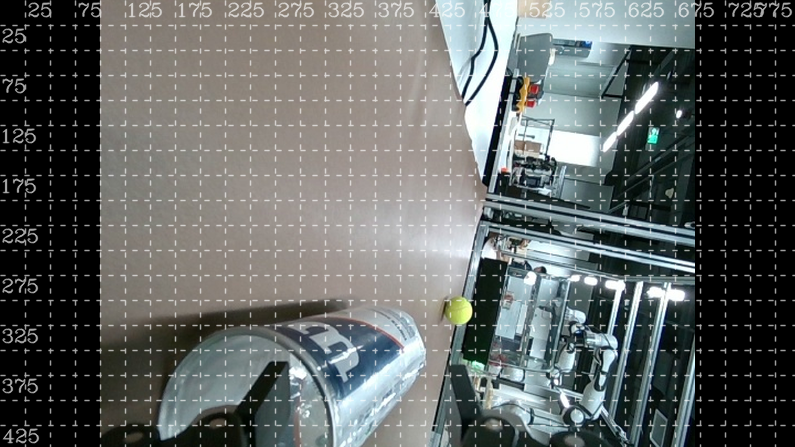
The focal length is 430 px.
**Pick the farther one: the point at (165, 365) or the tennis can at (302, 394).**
The tennis can at (302, 394), by depth.

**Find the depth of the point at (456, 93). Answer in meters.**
0.647 m.

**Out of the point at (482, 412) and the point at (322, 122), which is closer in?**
The point at (482, 412), it seems.

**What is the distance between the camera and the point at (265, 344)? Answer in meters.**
I'd estimate 0.199 m.

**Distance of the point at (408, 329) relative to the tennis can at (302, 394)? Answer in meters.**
Roughly 0.093 m.

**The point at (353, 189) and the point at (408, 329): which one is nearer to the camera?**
The point at (408, 329), by the look of it.

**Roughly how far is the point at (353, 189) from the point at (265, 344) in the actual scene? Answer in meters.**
Around 0.152 m, point to point.

